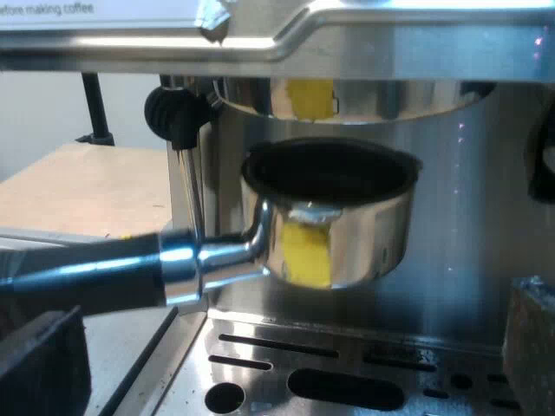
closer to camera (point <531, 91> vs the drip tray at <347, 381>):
point <531, 91>
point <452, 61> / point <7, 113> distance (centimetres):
130.5
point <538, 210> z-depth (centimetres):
24.5
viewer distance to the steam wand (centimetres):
26.8
